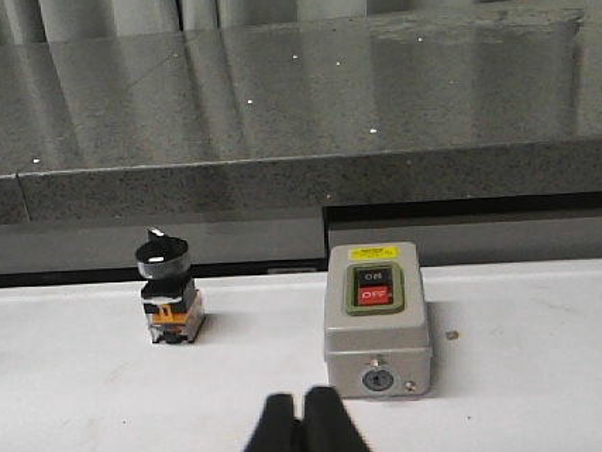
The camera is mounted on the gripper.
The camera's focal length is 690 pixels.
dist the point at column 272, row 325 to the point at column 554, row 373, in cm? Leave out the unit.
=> 18.3
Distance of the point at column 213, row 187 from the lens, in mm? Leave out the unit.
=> 505
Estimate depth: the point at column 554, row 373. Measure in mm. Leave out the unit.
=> 397
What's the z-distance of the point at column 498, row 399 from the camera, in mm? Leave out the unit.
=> 383
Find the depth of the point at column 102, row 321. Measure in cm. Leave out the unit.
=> 50.3
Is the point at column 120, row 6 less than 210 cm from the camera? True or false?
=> true
